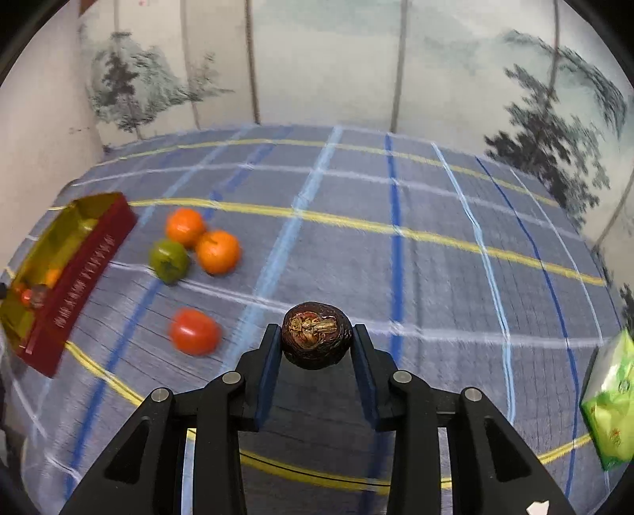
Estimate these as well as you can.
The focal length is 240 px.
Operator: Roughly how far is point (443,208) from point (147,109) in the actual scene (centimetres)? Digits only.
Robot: 154.3
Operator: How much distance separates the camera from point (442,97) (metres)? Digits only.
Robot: 0.543
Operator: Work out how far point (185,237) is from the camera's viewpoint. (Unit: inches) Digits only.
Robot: 8.0
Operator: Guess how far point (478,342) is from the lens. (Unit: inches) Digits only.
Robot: 6.0
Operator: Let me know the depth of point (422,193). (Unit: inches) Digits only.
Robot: 11.3
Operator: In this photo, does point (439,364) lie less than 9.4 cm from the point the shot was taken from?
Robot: No
